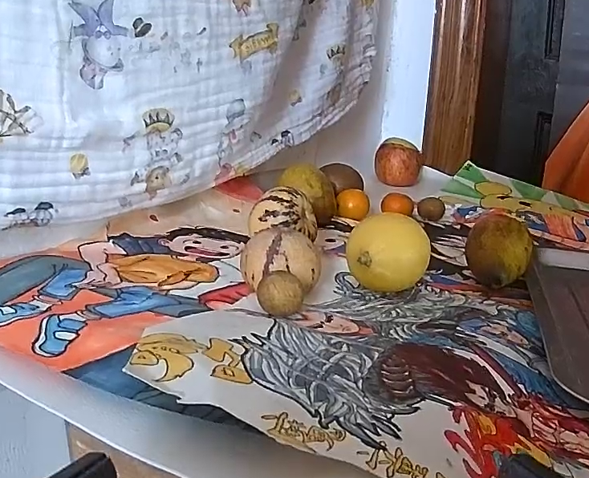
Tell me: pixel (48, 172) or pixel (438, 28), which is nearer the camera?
pixel (48, 172)
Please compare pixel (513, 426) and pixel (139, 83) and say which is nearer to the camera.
pixel (513, 426)
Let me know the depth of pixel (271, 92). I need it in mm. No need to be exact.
577
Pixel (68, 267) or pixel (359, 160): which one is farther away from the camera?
pixel (359, 160)
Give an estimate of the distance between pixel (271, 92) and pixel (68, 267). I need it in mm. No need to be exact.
293
